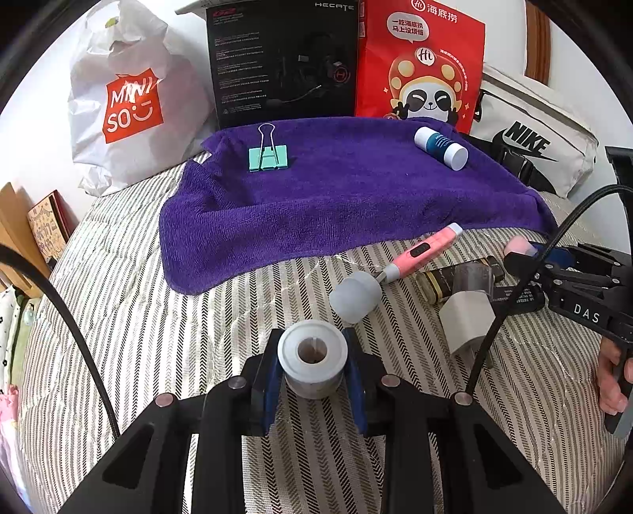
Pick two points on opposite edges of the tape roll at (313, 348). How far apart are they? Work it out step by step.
Actual span ~ 2.7 cm
Edge pixels: (277, 349), (343, 367)
Span in pixels = sqrt((343 - 277)**2 + (367 - 349)**2) = 68 px
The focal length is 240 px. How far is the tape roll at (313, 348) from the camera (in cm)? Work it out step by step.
Distance from the camera = focal length * actual span / span in pixels = 240 * 2.7 / 68 = 9.5 cm
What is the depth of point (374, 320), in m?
0.134
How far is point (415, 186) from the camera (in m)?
0.219
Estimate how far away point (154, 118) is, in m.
0.199
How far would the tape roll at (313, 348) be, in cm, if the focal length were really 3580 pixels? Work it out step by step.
Distance from the camera = focal length * actual span / span in pixels = 3580 * 2.7 / 68 = 142.1 cm
